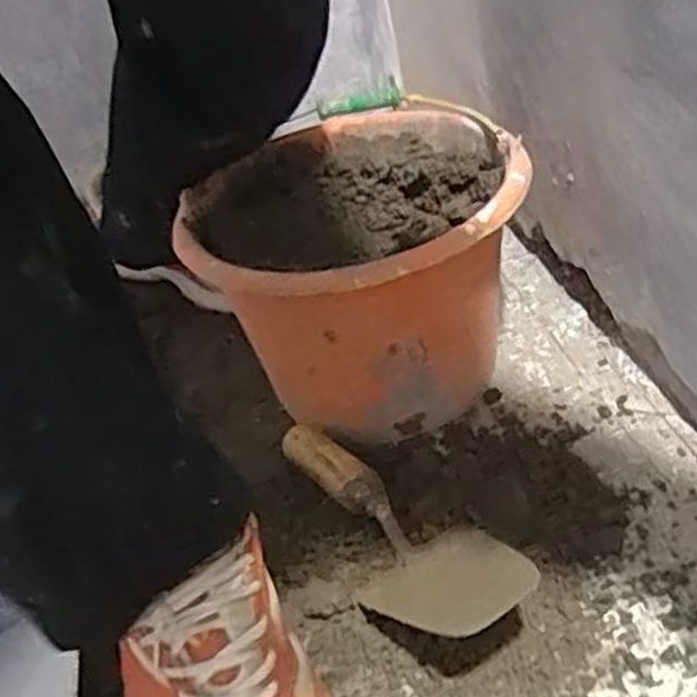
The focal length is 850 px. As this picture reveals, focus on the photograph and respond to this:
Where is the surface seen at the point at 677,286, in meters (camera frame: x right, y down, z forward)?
(0.227, -0.042, 0.581)

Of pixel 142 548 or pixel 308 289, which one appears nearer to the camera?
pixel 142 548

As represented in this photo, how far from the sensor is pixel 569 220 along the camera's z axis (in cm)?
74.0

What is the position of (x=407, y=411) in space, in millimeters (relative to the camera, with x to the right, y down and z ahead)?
(47, 50, 671)

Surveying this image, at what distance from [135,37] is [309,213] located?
0.628 feet

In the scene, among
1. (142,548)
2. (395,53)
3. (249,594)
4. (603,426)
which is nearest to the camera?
(142,548)

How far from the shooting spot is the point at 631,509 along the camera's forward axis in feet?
1.90

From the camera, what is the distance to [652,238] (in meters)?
0.60

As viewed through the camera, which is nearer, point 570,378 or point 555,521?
point 555,521

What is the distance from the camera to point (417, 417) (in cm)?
67.5

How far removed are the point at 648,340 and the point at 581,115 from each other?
182 mm

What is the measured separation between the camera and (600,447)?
63.7cm

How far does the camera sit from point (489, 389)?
722mm

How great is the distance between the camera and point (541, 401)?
0.70 meters

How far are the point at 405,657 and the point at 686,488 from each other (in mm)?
235

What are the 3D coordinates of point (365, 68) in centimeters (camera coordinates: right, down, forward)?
(2.4, -38.8, 120.4)

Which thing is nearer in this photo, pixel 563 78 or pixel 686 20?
pixel 686 20

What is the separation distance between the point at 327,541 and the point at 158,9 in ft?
1.28

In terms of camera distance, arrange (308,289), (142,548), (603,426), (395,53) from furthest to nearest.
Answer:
(395,53), (603,426), (308,289), (142,548)

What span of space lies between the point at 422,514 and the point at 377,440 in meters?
0.11

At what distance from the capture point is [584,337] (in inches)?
29.62

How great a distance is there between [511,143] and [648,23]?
0.15 m

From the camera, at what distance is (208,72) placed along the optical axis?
0.63m
